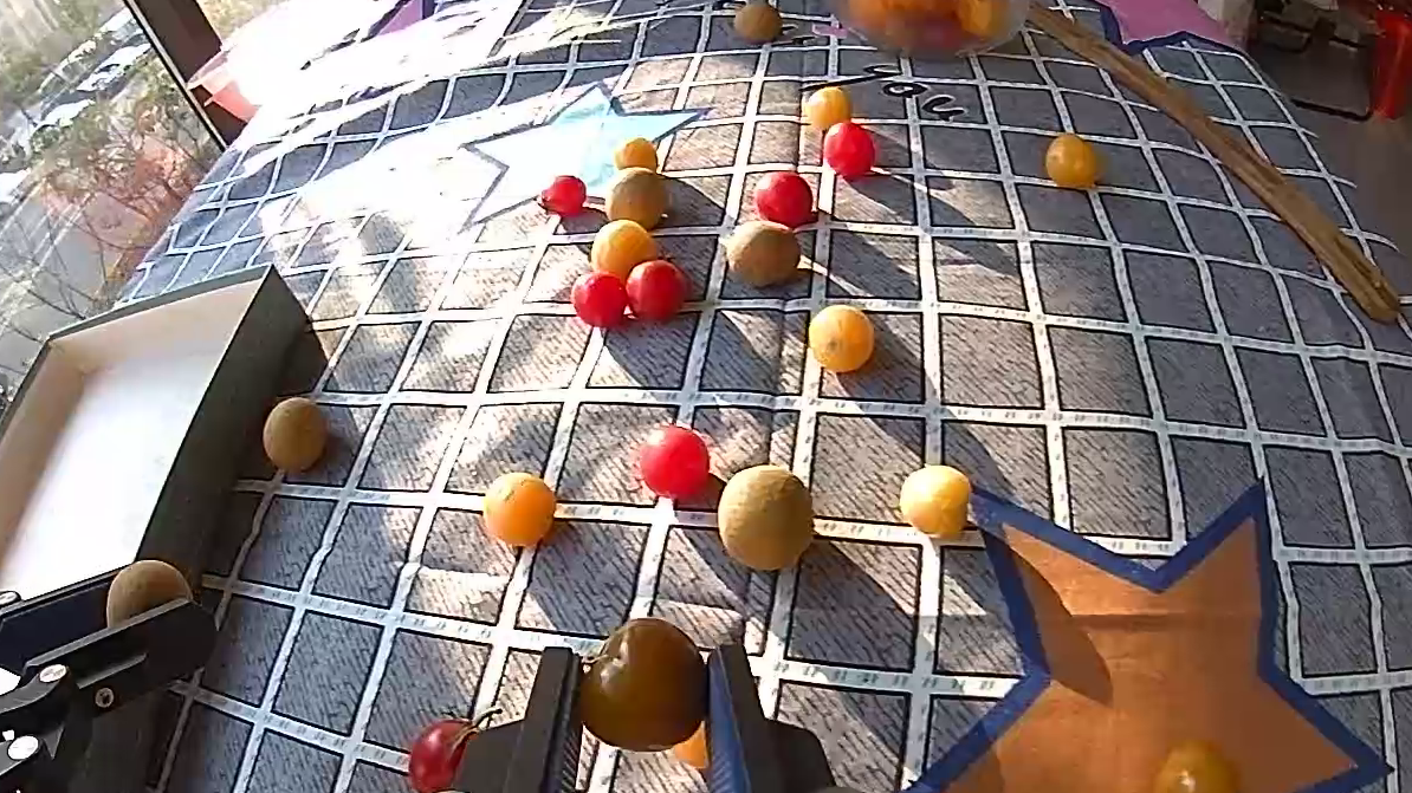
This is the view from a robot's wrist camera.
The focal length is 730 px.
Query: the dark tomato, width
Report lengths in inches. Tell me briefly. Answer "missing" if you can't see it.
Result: I'd put it at 0.8 in.
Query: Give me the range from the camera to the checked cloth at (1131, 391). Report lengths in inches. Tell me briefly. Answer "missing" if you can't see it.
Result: I'd estimate 7.7 in.
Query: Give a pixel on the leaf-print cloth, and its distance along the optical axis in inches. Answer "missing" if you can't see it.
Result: missing
